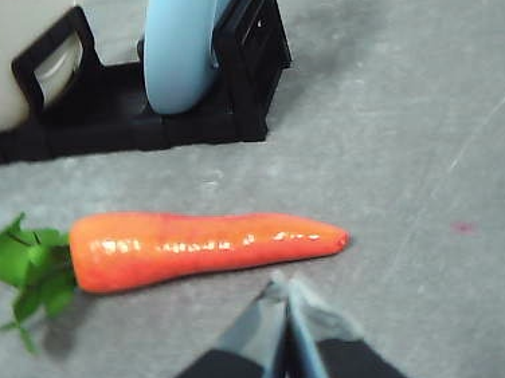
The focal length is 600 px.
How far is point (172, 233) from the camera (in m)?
0.30
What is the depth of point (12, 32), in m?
0.42
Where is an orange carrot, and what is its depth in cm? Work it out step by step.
Position in the image: (124, 251)
Endpoints: (71, 258), (308, 219)
Size in the image = √((308 - 71)² + (258 - 219)²) = 240 px
Physical size ≈ 12.1 cm
Depth = focal length · physical size / size in the image = 600 · 12.1 / 240 = 30.2 cm
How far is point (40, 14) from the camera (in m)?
0.45
